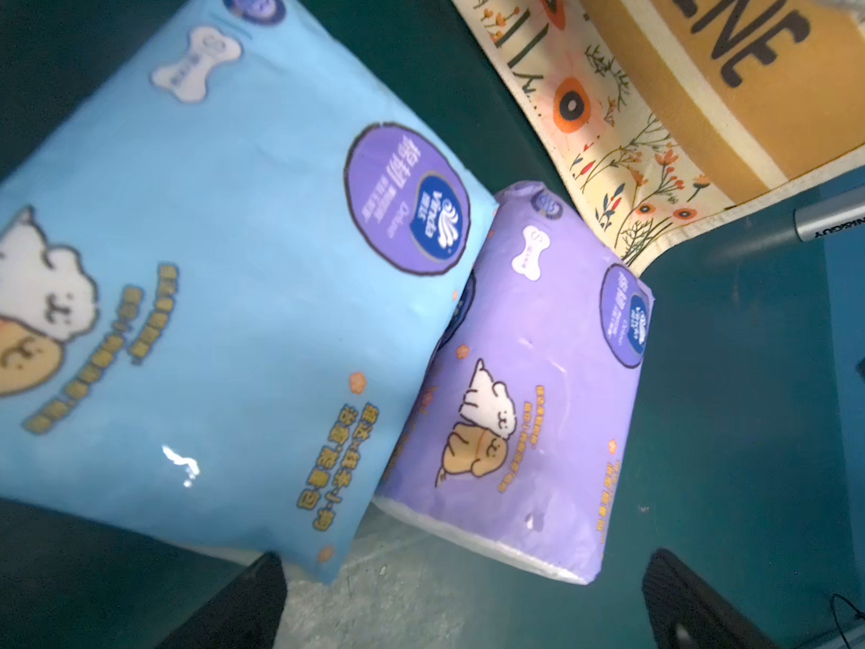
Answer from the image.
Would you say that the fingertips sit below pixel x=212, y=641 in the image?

No.

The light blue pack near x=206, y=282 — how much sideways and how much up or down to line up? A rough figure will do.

Move 58 millimeters left and 62 millimeters up.

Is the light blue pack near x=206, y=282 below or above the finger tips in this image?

The light blue pack near x=206, y=282 appears above the finger tips in the image.

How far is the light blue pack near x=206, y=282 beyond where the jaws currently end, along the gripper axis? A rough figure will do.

Around 14 millimeters to go.

